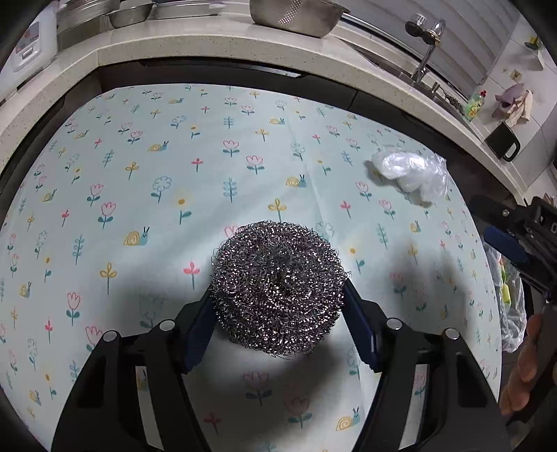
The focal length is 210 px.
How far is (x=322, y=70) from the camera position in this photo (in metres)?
0.285

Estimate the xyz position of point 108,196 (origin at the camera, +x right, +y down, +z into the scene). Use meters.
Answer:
(-0.144, -0.025, 0.137)

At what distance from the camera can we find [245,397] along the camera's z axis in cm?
9.5

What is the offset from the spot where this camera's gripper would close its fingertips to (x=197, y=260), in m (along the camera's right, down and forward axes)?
(-0.053, -0.012, 0.002)

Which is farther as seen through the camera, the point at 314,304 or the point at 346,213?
the point at 346,213

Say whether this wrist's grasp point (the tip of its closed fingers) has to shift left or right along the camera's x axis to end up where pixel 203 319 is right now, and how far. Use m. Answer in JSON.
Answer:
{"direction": "left", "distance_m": 0.033}

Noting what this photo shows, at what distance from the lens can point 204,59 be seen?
0.255 m

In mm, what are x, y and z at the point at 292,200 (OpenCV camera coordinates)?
(11, -21, 176)

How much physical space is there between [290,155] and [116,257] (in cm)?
17.8

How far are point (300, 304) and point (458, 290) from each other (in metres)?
0.214

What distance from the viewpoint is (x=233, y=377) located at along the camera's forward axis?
100mm

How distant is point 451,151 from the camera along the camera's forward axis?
42.3 cm

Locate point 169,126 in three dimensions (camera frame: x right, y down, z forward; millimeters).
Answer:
(-119, -108, 193)

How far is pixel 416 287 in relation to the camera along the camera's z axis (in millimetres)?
161

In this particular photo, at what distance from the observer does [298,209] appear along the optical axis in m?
0.172

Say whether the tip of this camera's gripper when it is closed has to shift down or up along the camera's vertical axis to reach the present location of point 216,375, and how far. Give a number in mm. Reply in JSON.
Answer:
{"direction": "down", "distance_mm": 52}

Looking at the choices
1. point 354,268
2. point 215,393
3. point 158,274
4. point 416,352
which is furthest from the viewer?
point 354,268

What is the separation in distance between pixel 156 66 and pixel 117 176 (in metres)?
0.253

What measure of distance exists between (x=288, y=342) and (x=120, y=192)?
168mm

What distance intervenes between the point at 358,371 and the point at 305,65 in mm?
398

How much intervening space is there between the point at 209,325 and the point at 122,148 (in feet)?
0.639

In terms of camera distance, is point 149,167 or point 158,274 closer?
point 158,274

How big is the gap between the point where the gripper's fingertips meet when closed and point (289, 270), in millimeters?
31

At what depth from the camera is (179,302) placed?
116mm

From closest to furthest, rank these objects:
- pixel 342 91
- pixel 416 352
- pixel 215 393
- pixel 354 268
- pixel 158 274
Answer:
1. pixel 416 352
2. pixel 215 393
3. pixel 158 274
4. pixel 354 268
5. pixel 342 91

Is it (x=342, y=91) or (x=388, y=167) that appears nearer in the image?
(x=388, y=167)

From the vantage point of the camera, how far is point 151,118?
0.642 ft
